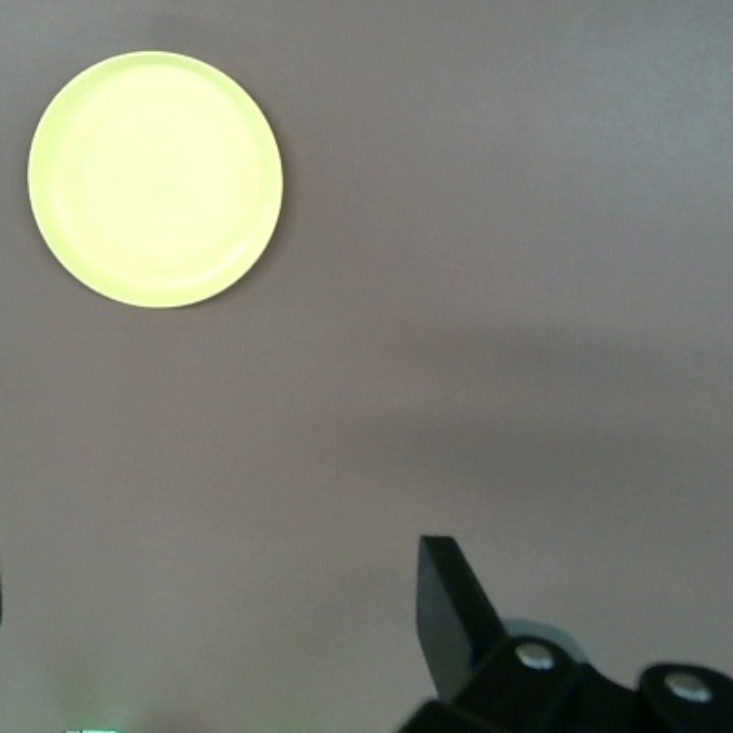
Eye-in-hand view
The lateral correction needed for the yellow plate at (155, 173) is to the left.
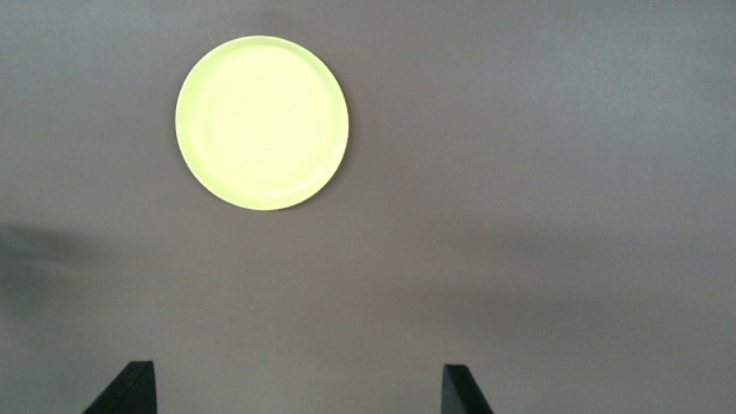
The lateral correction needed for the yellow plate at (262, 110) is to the left.
